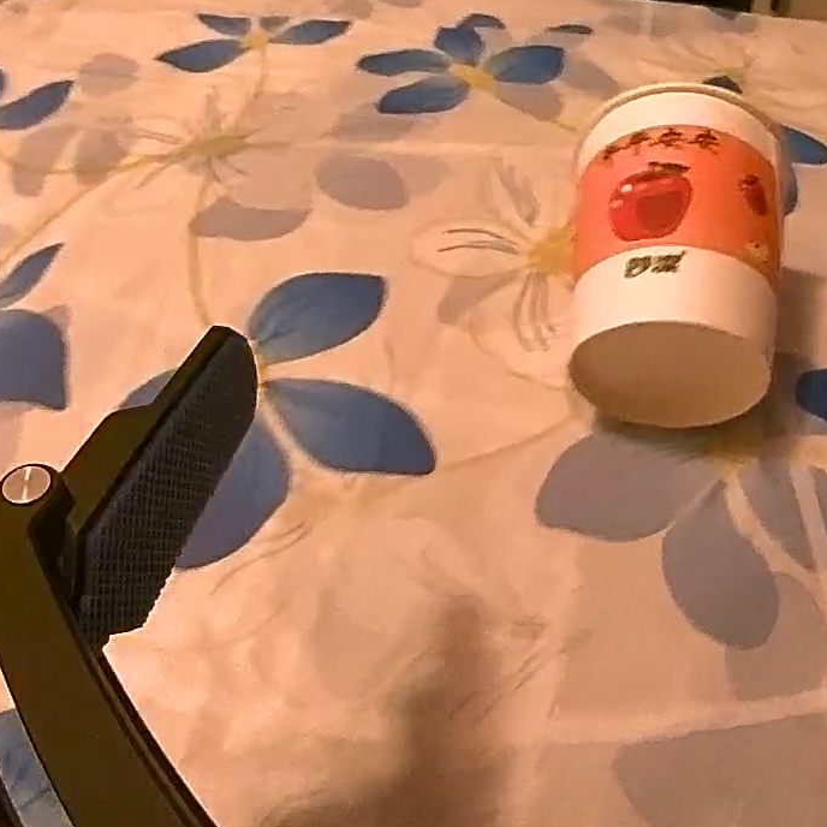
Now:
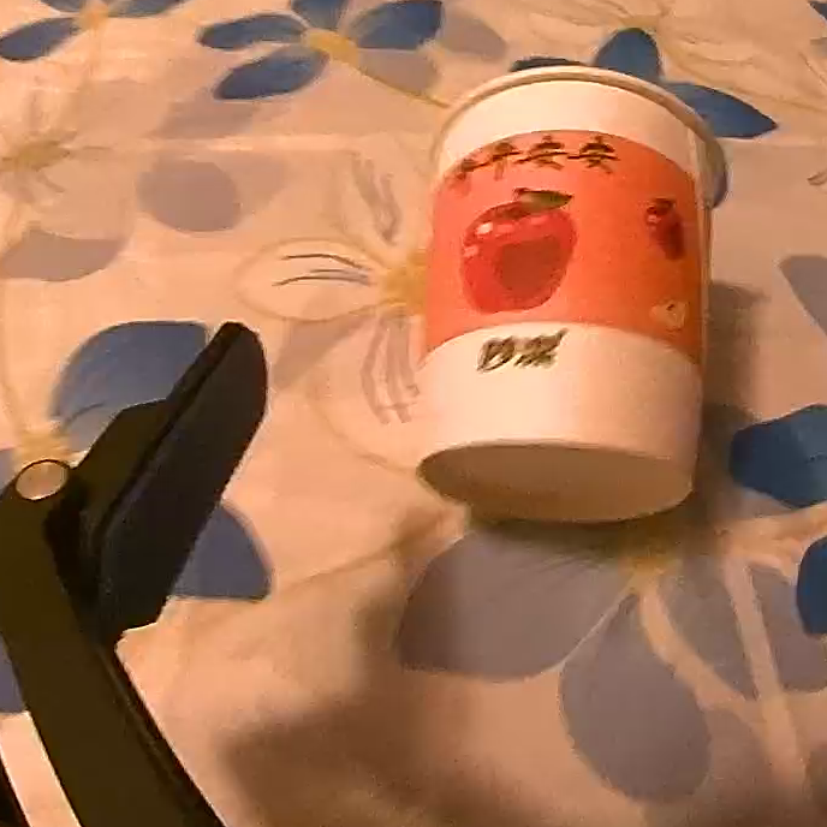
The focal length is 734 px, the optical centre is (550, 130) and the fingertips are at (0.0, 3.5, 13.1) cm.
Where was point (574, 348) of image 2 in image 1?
[692, 262]
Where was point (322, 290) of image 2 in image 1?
[478, 255]
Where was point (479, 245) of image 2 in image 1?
[622, 199]
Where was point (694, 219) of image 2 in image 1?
[774, 196]
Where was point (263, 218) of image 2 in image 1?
[427, 202]
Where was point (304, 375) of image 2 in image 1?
[465, 314]
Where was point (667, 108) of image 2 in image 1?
[757, 117]
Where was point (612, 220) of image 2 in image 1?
[717, 184]
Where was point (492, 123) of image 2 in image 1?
[628, 120]
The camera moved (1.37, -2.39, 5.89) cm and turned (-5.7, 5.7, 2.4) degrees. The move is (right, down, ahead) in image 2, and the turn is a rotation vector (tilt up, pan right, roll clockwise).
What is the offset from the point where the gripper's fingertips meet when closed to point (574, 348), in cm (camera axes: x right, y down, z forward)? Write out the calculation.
In image 1: (692, 262)
Lens distortion: small
With the camera's turn undone = (692, 262) rotated by (5.7, -5.7, -2.4) degrees = (620, 182)
Disparity in y = 182 − 348 = -166 px
Pixels from centre = 182 − 130 = 52 px
Depth = (focal length × move down − pixels from centre × move ahead) / disparity = (734 × (-2.39) − 52 × 5.89) / (-166) = (-1754.26 − 306.28) / (-166) = -2060.54 / (-166) = 12.4 cm
Right of the camera = (x − centre x) × depth / focal length = (574 − 550) × 12.4 / 734 = 0.4 cm
Down from the camera = (y − centre y) × depth / focal length = (348 − 130) × 12.4 / 734 = 3.7 cm
Offset = (right, down, depth) − fingertips = (0.4, 3.7, 12.4) − (0.0, 3.5, 13.1) = (0.4, 0.2, -0.7) cm
Between the fingers? yes
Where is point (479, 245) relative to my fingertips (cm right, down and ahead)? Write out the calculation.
In image 1: (622, 199)
Lens distortion: small
With the camera's turn undone = (622, 199) rotated by (5.7, -5.7, -2.4) degrees = (550, 124)
Disparity in y = 124 − 245 = -121 px
Pixels from centre = 124 − 130 = -6 px
Depth = (focal length × move down − pixels from centre × move ahead) / disparity = (734 × (-2.39) − (-6) × 5.89) / (-121) = (-1754.26 − (-35.34)) / (-121) = -1718.92 / (-121) = 14.2 cm
Right of the camera = (x − centre x) × depth / focal length = (479 − 550) × 14.2 / 734 = -1.4 cm
Down from the camera = (y − centre y) × depth / focal length = (245 − 130) × 14.2 / 734 = 2.2 cm
Offset = (right, down, depth) − fingertips = (-1.4, 2.2, 14.2) − (0.0, 3.5, 13.1) = (-1.4, -1.3, 1.1) cm
Between the fingers? maybe
